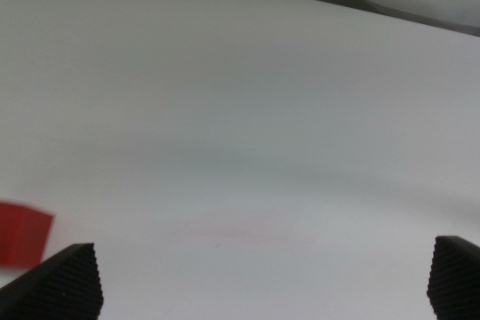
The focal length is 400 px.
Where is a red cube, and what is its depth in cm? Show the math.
Location: (8, 233)
Endpoints: (1, 267), (12, 204)
Size in pixels = sqrt((12 - 1)**2 + (267 - 204)**2) = 64 px
Physical size ~ 4.8 cm
Distance = focal length * physical size / size in pixels = 400 * 4.8 / 64 = 30.0 cm
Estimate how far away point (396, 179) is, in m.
0.38
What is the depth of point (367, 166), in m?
0.39
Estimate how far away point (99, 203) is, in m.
0.37
